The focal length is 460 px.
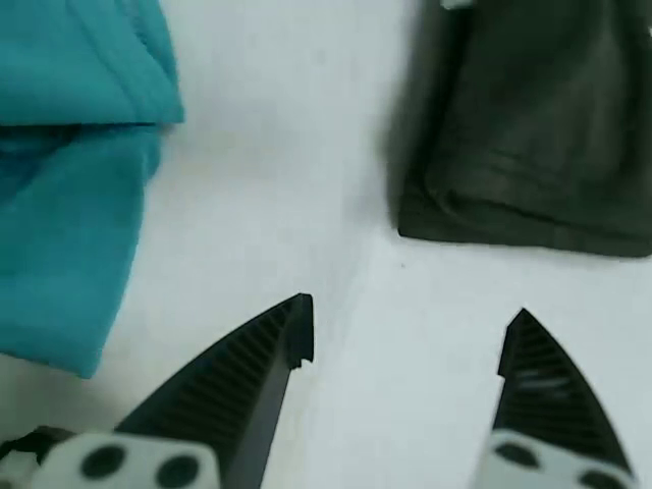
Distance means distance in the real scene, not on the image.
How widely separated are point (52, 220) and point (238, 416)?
12.8cm

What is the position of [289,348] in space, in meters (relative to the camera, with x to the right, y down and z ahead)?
(-0.012, 0.027, 0.120)

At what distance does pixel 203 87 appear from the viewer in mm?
182

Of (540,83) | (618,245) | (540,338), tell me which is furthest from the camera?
(618,245)

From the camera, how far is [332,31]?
0.189 meters

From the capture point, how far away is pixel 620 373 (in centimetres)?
24.4

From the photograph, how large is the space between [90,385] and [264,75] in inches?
5.65

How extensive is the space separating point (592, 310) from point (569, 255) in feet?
0.109

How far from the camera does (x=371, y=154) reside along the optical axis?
19.9 cm

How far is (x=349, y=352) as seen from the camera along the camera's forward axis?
21.0 centimetres

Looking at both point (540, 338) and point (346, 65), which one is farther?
point (346, 65)

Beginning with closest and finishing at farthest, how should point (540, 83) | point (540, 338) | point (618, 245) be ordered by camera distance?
point (540, 338), point (540, 83), point (618, 245)

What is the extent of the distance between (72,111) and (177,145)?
3.7 cm

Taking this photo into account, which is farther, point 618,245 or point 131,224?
point 618,245

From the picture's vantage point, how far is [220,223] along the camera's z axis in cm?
19.0

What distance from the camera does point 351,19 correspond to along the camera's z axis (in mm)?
190

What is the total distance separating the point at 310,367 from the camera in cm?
20.7

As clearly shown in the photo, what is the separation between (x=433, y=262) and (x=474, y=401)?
0.245ft

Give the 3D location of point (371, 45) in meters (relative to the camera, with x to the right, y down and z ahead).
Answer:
(0.015, -0.084, 0.193)

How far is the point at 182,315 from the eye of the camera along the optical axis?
0.191 metres

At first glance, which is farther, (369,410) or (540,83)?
(369,410)

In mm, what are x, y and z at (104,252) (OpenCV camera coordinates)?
(-89, 3, 178)

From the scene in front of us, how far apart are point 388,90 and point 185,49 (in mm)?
83
